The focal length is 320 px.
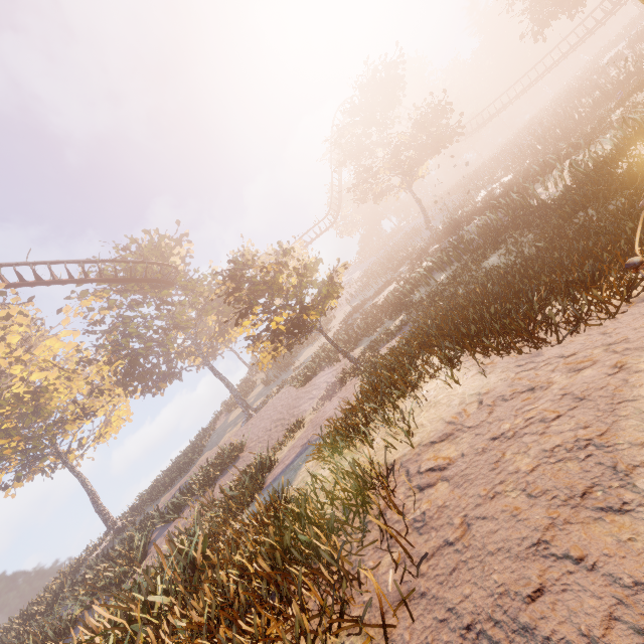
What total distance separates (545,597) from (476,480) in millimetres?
1124

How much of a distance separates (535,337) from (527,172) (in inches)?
928

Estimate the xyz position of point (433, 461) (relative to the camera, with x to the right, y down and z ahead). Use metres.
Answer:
(1.22, 1.53, 3.54)

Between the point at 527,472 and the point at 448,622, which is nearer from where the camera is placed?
the point at 448,622

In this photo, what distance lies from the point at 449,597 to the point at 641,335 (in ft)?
10.7

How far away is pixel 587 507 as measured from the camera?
6.37 feet

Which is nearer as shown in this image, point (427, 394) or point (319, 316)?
point (427, 394)

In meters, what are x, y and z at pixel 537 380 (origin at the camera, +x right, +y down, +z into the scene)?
(2.50, 0.68, 3.72)

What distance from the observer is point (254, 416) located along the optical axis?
89.1ft

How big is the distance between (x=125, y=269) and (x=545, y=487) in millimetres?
31522

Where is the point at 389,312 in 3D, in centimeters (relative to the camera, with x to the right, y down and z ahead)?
(398, -56, 1888)

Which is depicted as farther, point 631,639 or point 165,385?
point 165,385

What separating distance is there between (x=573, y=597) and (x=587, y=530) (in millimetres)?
389

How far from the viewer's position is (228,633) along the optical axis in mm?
2947

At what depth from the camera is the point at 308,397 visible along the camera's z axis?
17.8 m

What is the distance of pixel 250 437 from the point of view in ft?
66.0

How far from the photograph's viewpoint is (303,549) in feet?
11.0

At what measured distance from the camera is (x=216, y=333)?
109ft

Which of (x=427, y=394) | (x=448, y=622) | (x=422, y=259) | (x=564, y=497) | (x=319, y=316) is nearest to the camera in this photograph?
(x=448, y=622)

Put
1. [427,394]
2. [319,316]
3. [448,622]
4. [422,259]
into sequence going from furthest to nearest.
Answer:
[422,259] → [319,316] → [427,394] → [448,622]

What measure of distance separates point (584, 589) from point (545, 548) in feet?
0.86

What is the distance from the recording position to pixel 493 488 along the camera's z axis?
2535 millimetres

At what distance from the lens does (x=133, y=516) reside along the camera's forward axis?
28578 mm
